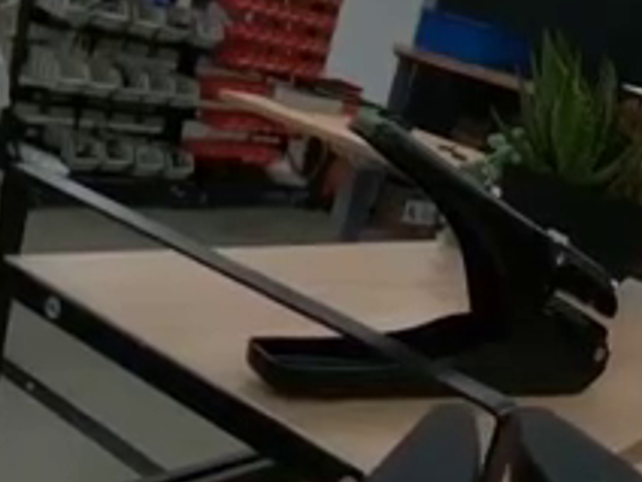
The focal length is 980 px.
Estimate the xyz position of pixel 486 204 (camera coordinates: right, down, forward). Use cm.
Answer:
(5.8, -1.2, 34.0)

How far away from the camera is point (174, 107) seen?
167.11 inches

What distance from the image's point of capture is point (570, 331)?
1.196ft

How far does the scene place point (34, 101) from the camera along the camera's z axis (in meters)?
3.981

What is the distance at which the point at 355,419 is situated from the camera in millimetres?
289

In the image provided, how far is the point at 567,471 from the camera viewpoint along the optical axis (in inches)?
3.26

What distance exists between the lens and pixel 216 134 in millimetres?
4429

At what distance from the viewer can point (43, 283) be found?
1.131ft

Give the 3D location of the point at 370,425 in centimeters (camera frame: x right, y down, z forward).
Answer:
(1.5, 5.4, 28.6)

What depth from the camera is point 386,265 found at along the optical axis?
18.65 inches

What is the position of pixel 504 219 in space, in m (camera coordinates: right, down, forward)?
(0.065, -0.007, 0.342)

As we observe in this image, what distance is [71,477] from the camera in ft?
5.732
